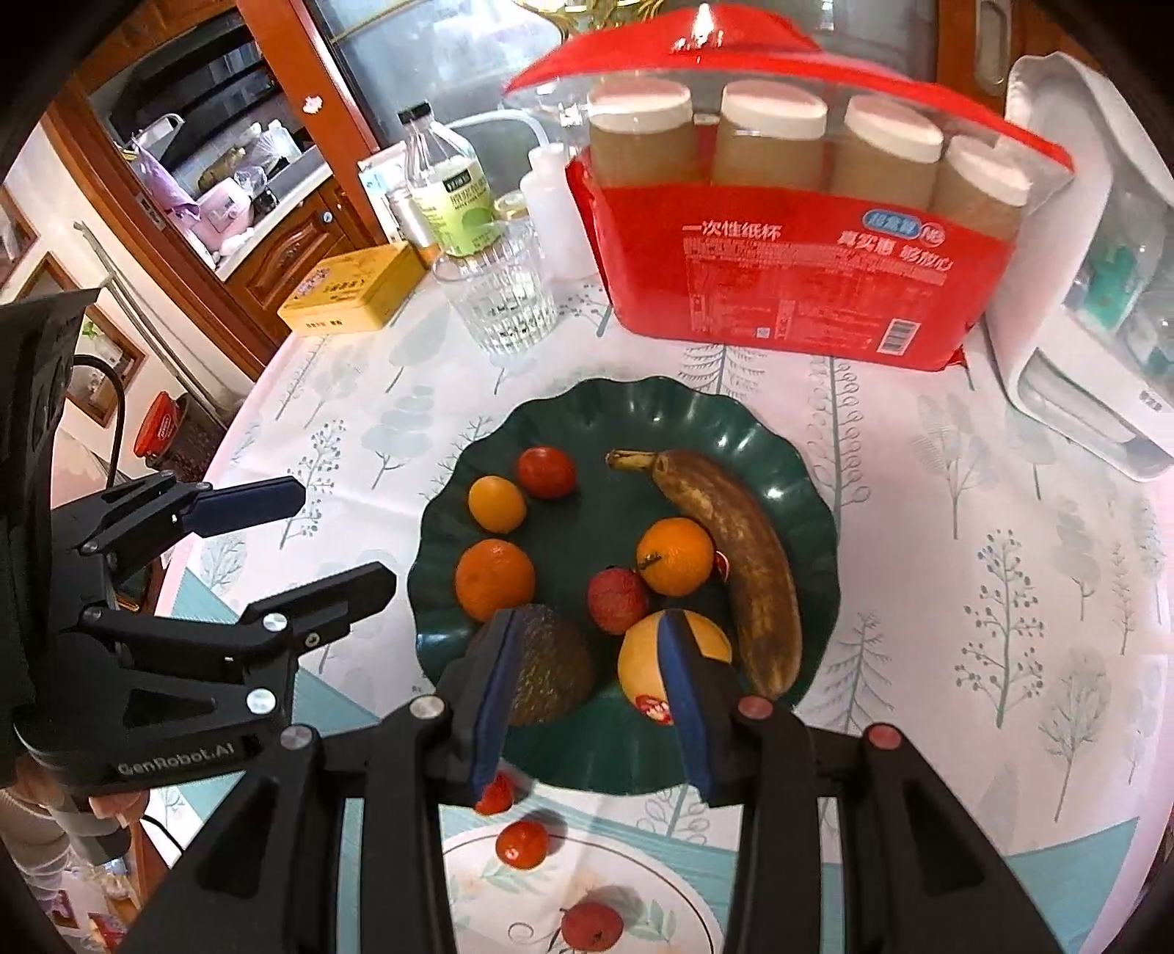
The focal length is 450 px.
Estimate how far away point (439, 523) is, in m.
0.27
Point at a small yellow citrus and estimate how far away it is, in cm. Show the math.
Pixel: (497, 502)
Opposite edges: (468, 491), (525, 519)
Span in pixels = sqrt((525 - 468)^2 + (519 - 491)^2) = 64 px
True span: about 3.9 cm
Distance from the camera = focal length * true span / span in pixels = 450 * 3.9 / 64 = 27.4 cm
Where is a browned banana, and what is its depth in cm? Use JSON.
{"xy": [740, 564], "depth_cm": 20.9}
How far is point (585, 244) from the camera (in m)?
0.35
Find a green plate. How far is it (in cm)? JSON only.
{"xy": [761, 458], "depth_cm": 24.8}
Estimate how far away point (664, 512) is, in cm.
25.9
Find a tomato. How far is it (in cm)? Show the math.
Pixel: (546, 472)
Opposite edges: (516, 473), (576, 473)
Span in pixels = 576 - 516 = 60 px
True span: about 3.6 cm
Distance from the camera = focal length * true span / span in pixels = 450 * 3.6 / 60 = 27.0 cm
